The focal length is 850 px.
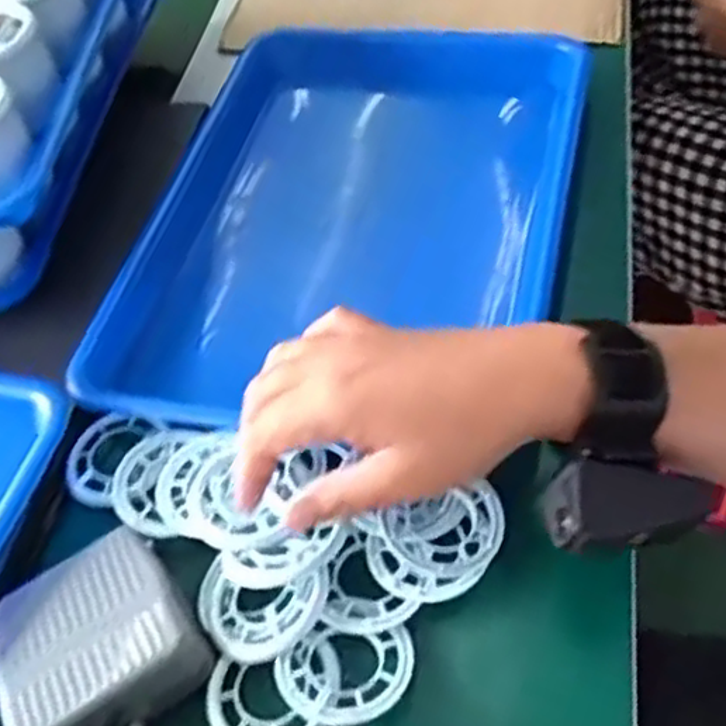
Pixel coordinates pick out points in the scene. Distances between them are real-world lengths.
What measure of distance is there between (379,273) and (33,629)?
0.459 m

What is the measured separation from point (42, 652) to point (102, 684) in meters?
0.036

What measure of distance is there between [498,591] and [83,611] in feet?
0.606

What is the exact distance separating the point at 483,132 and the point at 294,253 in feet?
0.689

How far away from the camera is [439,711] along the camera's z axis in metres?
0.387

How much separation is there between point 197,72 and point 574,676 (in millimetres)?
527

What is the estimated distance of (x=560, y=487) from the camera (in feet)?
1.083

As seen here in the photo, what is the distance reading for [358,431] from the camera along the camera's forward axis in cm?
33.6

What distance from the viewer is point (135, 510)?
1.432 feet

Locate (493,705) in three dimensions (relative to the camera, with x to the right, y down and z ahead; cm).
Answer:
(5.9, 15.1, 38.7)

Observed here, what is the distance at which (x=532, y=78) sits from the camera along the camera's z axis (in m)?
0.596

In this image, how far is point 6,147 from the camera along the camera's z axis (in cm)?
47.0

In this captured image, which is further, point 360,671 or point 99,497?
point 99,497

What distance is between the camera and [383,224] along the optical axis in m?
0.753

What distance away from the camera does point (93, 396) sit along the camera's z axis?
0.474 metres

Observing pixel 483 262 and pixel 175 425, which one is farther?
pixel 483 262

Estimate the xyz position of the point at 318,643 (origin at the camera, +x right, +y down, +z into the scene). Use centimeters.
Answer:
(-1.8, 12.3, 39.0)

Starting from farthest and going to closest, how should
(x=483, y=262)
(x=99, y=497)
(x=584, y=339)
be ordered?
(x=483, y=262)
(x=99, y=497)
(x=584, y=339)

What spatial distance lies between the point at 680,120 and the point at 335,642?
0.669 meters

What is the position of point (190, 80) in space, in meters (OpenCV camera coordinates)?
(-0.136, -0.229, 0.686)

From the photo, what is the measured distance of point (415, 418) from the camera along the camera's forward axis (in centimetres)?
32.9

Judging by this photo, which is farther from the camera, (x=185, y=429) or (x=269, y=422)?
(x=185, y=429)

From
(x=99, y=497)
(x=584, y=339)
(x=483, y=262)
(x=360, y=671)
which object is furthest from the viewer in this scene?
(x=483, y=262)
